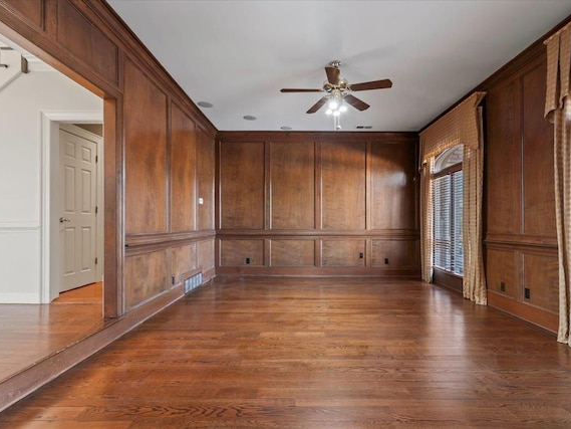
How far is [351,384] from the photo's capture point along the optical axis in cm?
197

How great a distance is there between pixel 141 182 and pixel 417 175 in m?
4.86

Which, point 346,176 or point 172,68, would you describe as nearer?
point 172,68

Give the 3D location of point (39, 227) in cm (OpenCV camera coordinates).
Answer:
(-281, 15, 367)

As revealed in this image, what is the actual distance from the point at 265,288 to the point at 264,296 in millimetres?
533

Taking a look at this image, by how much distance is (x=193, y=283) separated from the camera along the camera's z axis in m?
4.87

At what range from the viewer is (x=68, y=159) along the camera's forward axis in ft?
14.2

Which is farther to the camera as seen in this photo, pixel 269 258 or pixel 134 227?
pixel 269 258

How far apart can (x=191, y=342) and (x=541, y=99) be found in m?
4.04

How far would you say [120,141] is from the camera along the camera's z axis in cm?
294

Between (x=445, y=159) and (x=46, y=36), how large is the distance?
17.4ft

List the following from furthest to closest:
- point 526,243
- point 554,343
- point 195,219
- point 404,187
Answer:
point 404,187 → point 195,219 → point 526,243 → point 554,343

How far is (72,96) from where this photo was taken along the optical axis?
378 cm

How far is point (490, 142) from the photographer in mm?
3796

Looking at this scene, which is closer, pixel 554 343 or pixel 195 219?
pixel 554 343

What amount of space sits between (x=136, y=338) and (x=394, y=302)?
9.75ft

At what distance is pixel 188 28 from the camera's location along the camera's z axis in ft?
9.28

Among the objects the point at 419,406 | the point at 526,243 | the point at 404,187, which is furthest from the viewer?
the point at 404,187

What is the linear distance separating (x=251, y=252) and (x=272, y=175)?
157cm

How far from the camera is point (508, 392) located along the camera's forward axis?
71.9 inches

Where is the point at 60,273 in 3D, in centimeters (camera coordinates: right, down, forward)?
(-290, 77, 413)

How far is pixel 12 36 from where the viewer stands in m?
1.93

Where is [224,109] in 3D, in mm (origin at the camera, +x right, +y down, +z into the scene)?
(-946, -1646, 4857)
